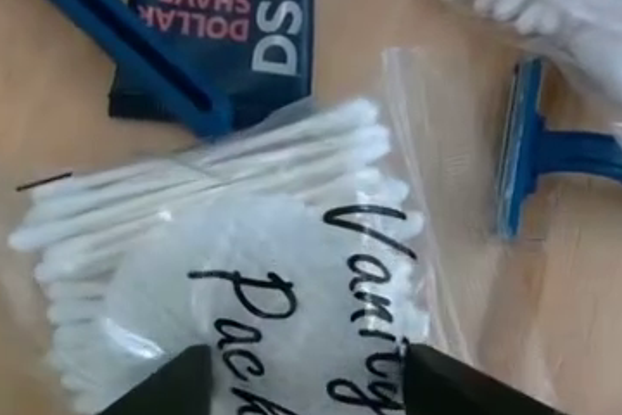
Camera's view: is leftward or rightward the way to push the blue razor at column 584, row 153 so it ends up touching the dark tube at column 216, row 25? leftward
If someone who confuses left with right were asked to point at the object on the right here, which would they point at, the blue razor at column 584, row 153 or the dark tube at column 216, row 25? the dark tube
